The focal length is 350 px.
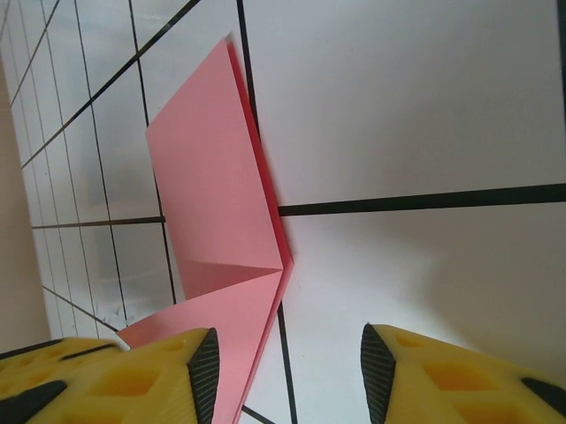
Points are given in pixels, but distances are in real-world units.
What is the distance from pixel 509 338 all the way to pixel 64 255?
1.568 ft

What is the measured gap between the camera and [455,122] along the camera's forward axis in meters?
0.087

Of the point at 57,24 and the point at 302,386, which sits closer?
the point at 302,386

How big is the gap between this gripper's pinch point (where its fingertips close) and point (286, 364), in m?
0.063

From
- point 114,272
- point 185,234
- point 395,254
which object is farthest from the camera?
point 114,272

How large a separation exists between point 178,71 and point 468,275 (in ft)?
0.530

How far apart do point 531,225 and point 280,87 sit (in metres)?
0.091

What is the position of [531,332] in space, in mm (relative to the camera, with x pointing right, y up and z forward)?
(59, -28, 82)

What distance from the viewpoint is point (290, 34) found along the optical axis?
122 mm

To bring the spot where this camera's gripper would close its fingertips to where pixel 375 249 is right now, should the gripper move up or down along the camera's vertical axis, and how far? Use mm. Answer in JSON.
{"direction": "up", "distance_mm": 24}

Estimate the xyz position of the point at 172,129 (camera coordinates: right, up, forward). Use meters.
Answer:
(-0.061, 0.047, 0.191)

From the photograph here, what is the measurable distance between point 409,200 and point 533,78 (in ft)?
0.130

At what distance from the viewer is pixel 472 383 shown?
0.222ft

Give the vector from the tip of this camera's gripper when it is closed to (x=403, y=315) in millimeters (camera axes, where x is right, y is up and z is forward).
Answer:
(35, 4, 13)

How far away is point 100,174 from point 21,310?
0.465 metres

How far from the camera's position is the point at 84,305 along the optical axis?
39.3cm

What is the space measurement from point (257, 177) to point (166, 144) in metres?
0.081

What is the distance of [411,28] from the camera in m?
0.092

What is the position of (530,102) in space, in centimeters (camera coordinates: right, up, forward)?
(5.4, 2.5, 7.6)

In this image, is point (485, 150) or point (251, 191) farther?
point (251, 191)

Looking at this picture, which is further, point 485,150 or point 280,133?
point 280,133

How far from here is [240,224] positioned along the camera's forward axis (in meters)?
0.156

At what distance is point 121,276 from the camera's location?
0.286m

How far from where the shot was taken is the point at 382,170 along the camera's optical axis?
0.104 m

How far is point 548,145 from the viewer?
2.94 inches

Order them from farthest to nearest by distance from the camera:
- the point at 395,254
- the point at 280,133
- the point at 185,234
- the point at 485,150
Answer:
the point at 185,234, the point at 280,133, the point at 395,254, the point at 485,150

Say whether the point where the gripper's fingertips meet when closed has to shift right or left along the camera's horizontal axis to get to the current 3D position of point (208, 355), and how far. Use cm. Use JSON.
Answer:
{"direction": "left", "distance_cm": 2.1}
